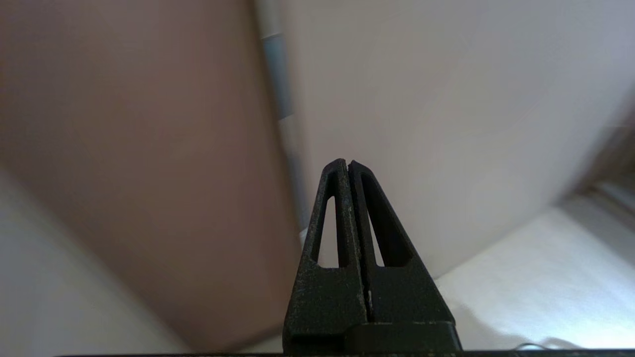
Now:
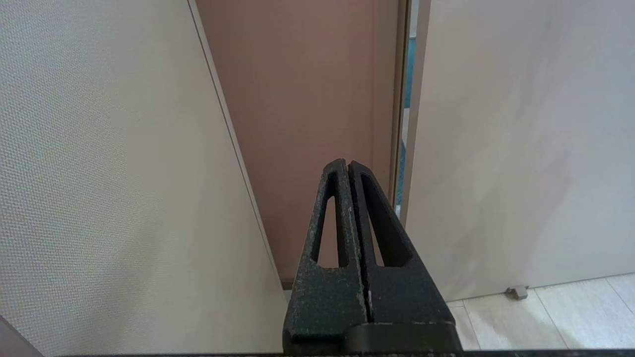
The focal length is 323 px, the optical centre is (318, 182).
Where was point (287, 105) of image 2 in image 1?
[163, 209]
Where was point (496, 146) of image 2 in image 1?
[388, 194]
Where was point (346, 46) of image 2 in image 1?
[213, 137]
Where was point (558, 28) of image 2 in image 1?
[415, 93]
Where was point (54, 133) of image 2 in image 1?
out of view
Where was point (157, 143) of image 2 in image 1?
out of view
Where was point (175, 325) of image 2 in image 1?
out of view
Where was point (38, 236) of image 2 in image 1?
out of view
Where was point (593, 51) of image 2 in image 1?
[446, 103]
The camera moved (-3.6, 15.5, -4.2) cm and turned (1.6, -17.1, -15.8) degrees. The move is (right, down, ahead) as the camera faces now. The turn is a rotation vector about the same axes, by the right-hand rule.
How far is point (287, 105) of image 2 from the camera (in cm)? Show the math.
Match in image 1: (163, 209)
Lens distortion: small
Corrected for the turn = (163, 209) rotated by (-1.6, 17.1, 15.8) degrees = (266, 188)
Shift in y = 188 - 105 = 83 px
Pixels from centre = 188 - 182 = 6 px
Depth = (focal length · move down - pixels from centre · move ahead) / shift = (323 · 15.5 - 6 · (-4.2)) / 83 = (5006.5 - (-25.2)) / 83 = 5031.7 / 83 = 60.6 cm
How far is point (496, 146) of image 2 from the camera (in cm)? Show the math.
Match in image 1: (388, 194)
Lens distortion: small
Corrected for the turn = (388, 194) rotated by (-1.6, 17.1, 15.8) degrees = (490, 240)
Shift in y = 240 - 146 = 94 px
Pixels from centre = 240 - 182 = 58 px
Depth = (focal length · move down - pixels from centre · move ahead) / shift = (323 · 15.5 - 58 · (-4.2)) / 94 = (5006.5 - (-243.6)) / 94 = 5250.1 / 94 = 55.9 cm
